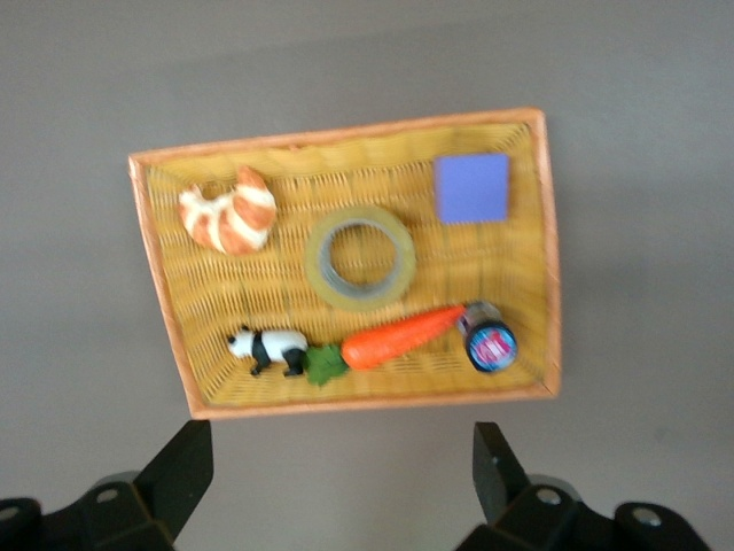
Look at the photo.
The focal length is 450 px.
Suppose a detector swapped the horizontal pixel positions of the tape seen at (x=345, y=295) and the croissant seen at (x=233, y=223), with x growing rightward. Would the x-value it gives the croissant seen at (x=233, y=223) be too small or too large? Answer in JSON.
Answer:
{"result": "too large"}
Camera's view: is leftward or rightward the way to push the tape seen at (x=345, y=295) so it ends up touching the croissant seen at (x=233, y=223)? Answer in JSON.
Answer:
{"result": "leftward"}
